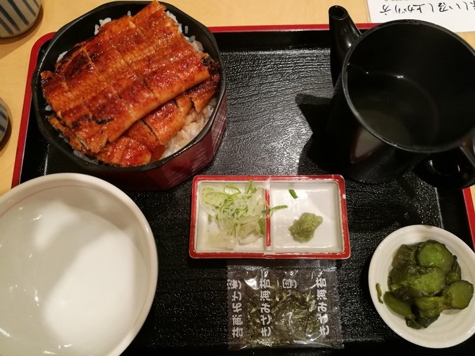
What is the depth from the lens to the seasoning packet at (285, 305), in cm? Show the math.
Edge pixels: (227, 308), (339, 308)
Actual size across the line of sight: about 9.2 cm
Size in pixels = 339 - 227 = 112 px
Focal length: about 370 px
Depth = focal length * actual size / size in pixels = 370 * 9.2 / 112 = 30.4 cm
